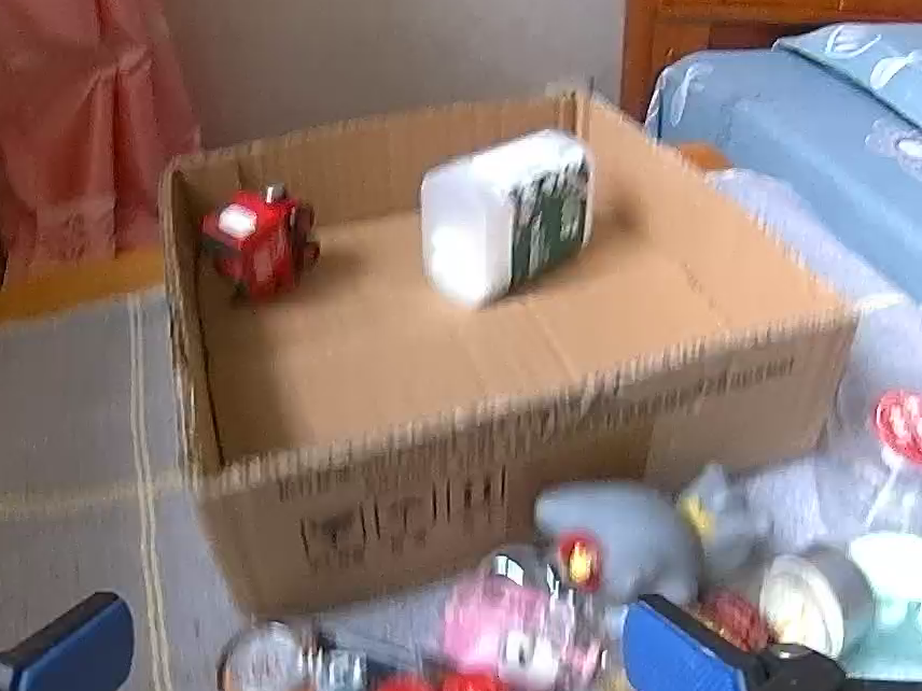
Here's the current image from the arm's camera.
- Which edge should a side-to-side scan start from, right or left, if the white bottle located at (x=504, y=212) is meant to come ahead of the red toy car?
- right
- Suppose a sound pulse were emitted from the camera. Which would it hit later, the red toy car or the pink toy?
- the red toy car
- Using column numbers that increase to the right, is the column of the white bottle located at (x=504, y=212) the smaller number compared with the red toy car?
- no
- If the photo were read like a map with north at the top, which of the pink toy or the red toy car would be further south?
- the pink toy
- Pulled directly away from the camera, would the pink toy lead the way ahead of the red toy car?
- no
